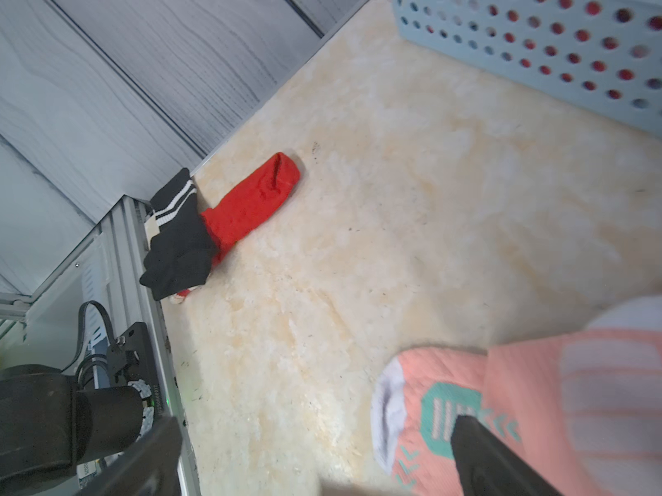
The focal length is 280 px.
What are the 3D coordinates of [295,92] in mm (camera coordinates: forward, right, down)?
(345, -45, -174)

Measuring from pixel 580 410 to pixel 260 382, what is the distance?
0.758 ft

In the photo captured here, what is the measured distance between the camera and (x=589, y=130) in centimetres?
20.8

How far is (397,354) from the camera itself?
0.219 m

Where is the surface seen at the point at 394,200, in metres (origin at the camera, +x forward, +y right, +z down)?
(0.254, 0.056, -0.038)

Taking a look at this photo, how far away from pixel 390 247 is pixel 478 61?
16.0cm

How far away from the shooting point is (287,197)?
1.007 feet

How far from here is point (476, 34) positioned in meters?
0.224

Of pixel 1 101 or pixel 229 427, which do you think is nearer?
pixel 229 427

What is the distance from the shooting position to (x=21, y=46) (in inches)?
10.98

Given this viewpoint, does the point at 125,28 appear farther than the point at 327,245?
Yes

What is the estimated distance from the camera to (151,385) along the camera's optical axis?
0.978ft

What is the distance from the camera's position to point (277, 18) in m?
0.364

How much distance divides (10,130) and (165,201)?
17.6 cm

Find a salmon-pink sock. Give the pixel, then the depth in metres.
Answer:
[571,387], 0.139 metres

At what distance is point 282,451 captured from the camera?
0.233 meters

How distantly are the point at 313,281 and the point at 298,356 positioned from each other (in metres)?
0.066

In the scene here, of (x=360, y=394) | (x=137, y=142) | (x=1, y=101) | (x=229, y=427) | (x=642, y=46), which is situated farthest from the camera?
(x=137, y=142)
